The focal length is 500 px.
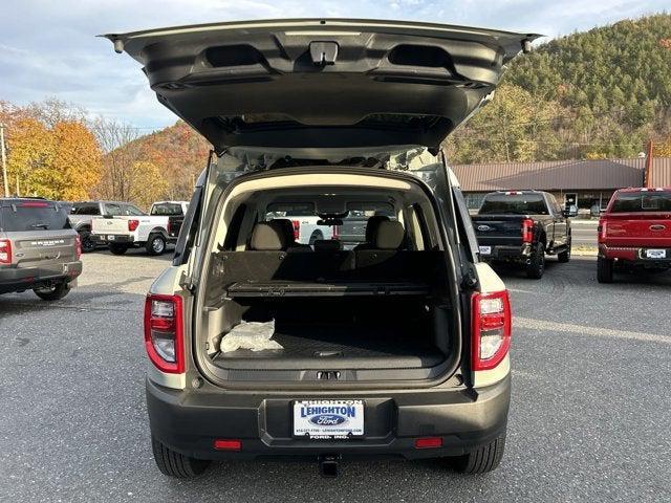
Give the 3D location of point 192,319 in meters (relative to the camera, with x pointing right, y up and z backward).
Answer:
(-0.74, -0.35, -2.55)

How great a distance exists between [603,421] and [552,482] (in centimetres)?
109

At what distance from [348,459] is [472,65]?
1.96m

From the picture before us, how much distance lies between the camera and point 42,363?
5.14 meters

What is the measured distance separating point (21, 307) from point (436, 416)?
795cm

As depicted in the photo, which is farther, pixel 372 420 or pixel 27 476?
pixel 27 476

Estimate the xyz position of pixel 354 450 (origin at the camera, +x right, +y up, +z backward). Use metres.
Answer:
(0.09, -0.94, -2.34)

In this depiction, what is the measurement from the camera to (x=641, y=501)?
8.62 ft

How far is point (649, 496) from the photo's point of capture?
8.77ft

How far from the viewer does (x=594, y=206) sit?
426 inches

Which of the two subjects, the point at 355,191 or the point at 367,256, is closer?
the point at 355,191

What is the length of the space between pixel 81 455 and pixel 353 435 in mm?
1985

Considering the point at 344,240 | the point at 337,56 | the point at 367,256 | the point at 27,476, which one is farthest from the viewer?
the point at 344,240

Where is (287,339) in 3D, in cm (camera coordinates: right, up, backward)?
(-32, -59, -333)

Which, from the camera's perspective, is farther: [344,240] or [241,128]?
[344,240]

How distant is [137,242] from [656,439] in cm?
1544

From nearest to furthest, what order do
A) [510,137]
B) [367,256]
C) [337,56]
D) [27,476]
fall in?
[337,56], [27,476], [367,256], [510,137]

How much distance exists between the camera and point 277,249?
383cm

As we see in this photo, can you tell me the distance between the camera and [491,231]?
33.3 feet

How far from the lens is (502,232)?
394 inches

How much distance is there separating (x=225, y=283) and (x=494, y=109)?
235 feet

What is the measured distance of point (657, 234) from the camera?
29.0ft

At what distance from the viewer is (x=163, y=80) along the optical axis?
2354 mm
